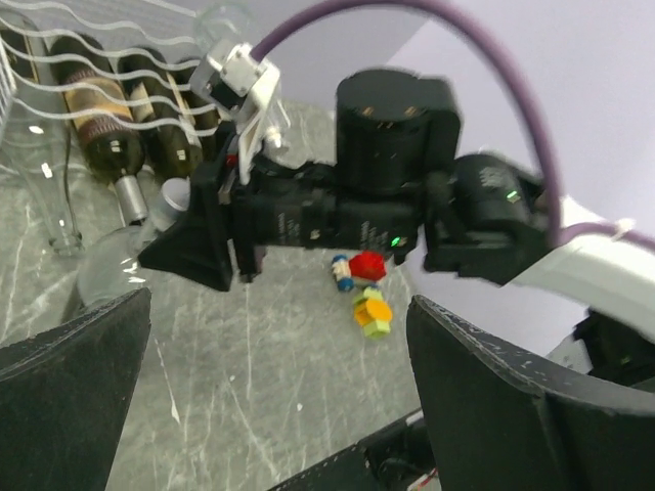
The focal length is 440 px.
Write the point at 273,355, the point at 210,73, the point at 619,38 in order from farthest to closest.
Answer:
the point at 619,38 > the point at 273,355 > the point at 210,73

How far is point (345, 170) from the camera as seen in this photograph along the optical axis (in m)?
0.270

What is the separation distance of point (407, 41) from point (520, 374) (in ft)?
3.424

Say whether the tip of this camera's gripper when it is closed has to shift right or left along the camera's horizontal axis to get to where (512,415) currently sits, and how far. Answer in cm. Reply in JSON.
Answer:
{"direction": "right", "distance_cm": 5.0}

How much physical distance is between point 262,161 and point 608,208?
2.269ft

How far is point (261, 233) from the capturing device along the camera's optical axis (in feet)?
0.978

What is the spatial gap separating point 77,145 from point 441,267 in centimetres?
50.3

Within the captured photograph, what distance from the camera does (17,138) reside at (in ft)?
1.461

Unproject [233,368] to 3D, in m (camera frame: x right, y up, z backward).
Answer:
(-0.120, -0.157, -0.555)

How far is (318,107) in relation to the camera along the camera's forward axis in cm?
108.2

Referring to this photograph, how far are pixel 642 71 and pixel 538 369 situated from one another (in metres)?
0.846

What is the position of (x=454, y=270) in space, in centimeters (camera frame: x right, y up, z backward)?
(8.3, -1.6, -29.6)

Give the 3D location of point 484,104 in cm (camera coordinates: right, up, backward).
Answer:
(30.8, 27.8, -89.6)

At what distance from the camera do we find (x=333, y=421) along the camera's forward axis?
619 mm

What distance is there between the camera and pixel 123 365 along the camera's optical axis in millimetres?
120

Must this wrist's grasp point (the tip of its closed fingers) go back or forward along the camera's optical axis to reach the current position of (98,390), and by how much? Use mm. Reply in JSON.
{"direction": "back", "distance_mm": 44}

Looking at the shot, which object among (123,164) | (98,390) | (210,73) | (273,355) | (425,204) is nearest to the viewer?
(98,390)

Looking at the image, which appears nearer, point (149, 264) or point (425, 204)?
point (425, 204)

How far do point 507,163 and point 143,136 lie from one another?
47.0 centimetres

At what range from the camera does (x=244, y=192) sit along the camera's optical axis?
0.274 m

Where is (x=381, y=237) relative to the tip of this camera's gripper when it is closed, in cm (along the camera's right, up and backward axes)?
(5.2, 2.4, -15.0)

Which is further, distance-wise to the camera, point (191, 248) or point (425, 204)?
point (191, 248)

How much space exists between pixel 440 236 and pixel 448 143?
5.8cm

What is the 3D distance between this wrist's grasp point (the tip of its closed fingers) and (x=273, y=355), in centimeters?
48.3

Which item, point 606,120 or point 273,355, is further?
point 606,120

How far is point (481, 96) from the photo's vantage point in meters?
0.900

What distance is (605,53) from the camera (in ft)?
2.511
